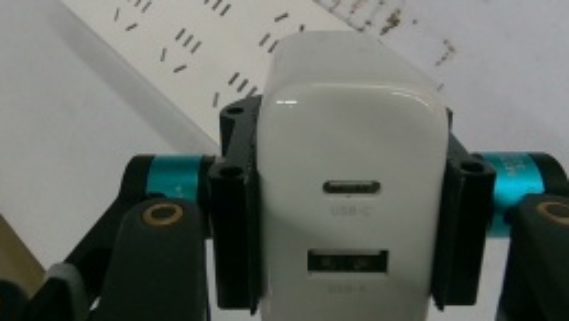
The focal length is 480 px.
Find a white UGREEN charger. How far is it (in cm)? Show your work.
Pixel: (354, 122)
Endpoints: (262, 193), (440, 193)
Apparent span = 440 - 262 = 178 px
Actual span ≈ 3.0 cm
Depth = focal length × actual span / apparent span = 480 × 3.0 / 178 = 8.1 cm
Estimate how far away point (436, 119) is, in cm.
7.6
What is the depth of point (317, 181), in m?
0.08
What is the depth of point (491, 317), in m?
0.21
